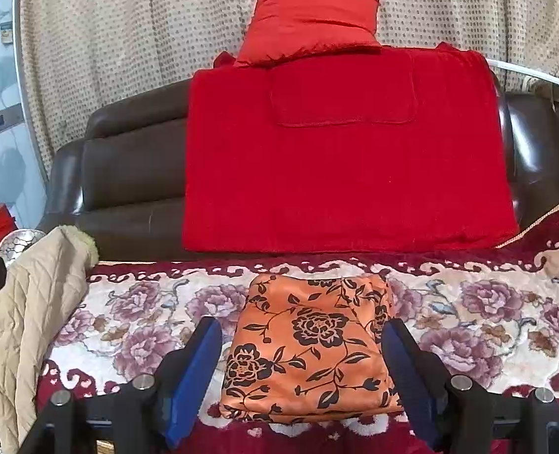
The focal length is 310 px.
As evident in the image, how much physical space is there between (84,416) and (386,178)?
0.72 metres

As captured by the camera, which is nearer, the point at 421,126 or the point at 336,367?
the point at 336,367

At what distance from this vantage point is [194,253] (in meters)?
0.77

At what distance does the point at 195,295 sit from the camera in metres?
0.60

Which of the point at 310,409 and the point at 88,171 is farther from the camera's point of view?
the point at 88,171

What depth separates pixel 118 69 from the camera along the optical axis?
0.95m

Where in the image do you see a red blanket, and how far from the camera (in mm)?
(341, 158), 720 mm

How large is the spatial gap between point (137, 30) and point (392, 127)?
3.203ft

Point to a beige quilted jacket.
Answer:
[29, 312]

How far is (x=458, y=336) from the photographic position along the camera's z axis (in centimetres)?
40.8

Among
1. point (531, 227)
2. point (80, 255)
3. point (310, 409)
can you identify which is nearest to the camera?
point (310, 409)

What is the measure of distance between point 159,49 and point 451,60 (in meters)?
0.98

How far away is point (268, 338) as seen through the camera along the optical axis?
406 mm

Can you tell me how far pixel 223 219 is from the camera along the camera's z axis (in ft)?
2.50

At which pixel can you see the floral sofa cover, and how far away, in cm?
(514,316), 41.0 cm

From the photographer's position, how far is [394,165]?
2.263 feet

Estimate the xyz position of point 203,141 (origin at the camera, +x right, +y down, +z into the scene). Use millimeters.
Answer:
(-208, -232, 791)

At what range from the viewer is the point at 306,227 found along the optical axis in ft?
2.38

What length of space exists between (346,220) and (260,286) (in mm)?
286

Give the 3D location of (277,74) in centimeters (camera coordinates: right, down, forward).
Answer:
(-1.1, -42.5, 77.3)
